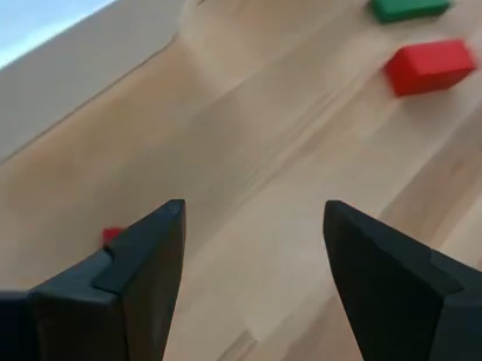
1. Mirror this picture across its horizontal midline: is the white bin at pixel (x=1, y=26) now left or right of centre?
left
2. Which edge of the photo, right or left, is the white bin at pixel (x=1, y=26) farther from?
right
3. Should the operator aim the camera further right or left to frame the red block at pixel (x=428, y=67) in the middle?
right
